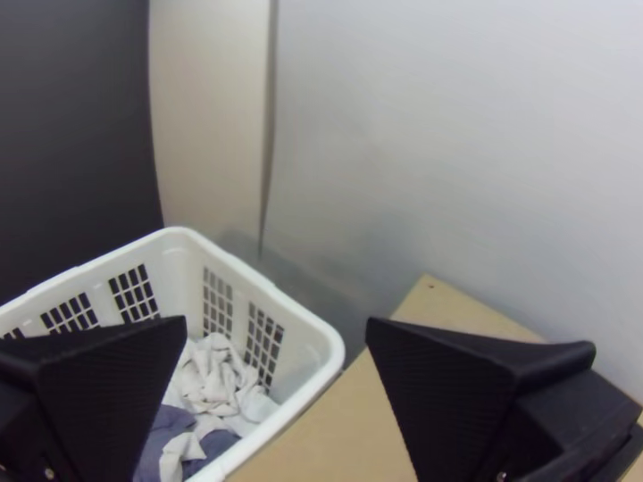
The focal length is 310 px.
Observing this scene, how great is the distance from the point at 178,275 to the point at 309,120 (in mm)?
393

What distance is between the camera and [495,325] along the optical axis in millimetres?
423

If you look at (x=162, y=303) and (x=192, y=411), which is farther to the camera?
(x=162, y=303)

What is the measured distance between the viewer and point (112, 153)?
832 mm

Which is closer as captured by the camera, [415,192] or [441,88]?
[441,88]

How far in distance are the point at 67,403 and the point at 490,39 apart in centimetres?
52.6

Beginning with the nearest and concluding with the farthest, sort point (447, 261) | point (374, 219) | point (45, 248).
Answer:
point (447, 261), point (374, 219), point (45, 248)

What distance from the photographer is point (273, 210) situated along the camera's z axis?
2.324ft

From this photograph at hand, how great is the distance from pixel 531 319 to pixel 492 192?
230 mm

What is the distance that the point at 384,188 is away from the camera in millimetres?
527

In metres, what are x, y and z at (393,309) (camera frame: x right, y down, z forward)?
(0.148, 0.136, 0.603)

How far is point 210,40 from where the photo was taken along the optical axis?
0.609 metres

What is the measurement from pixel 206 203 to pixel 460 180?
0.700 m

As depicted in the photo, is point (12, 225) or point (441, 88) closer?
point (441, 88)

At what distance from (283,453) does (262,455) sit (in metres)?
0.021

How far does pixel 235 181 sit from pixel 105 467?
2.475 feet

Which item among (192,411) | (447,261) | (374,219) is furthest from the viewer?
(374,219)

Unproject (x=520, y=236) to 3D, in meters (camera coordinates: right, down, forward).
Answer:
(0.316, -0.009, 0.413)

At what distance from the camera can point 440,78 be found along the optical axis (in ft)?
1.302

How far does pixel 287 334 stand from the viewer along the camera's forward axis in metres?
0.426

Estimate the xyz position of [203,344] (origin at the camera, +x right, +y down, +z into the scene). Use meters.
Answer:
(-0.217, 0.195, 0.523)

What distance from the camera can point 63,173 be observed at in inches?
27.82

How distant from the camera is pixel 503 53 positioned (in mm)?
323
